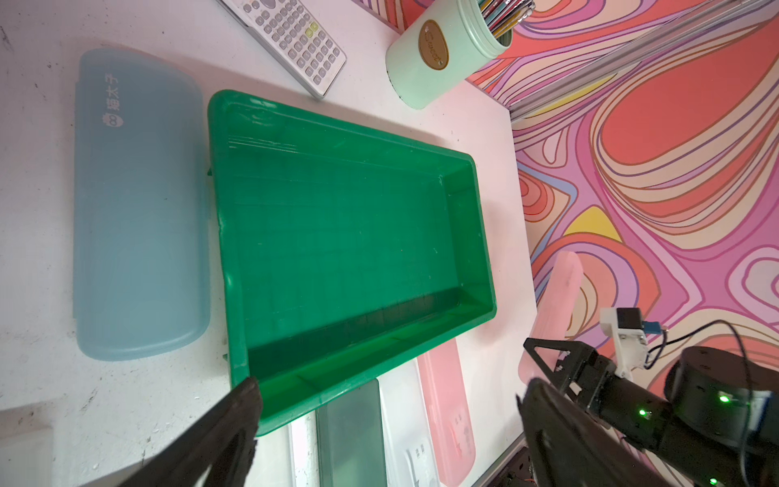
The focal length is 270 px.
How far is the pale blue case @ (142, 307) from me, looking through this camera, in mm? Just the number.

195

Looking down from my wrist, is the pale blue case off to my left? (yes/no)

Yes

